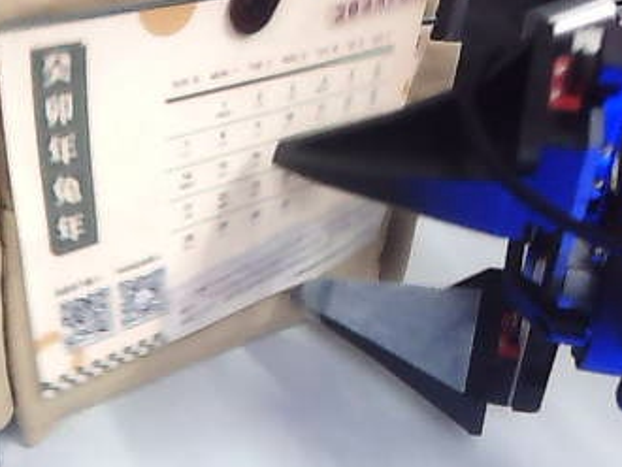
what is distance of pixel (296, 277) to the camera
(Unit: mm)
318 millimetres
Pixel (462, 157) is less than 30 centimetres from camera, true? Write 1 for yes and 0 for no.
1
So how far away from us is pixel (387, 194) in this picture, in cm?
26.0 centimetres
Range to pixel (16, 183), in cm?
20.7 centimetres
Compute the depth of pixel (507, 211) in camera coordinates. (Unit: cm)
24.0 centimetres
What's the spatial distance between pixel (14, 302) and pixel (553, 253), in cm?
16.1 centimetres
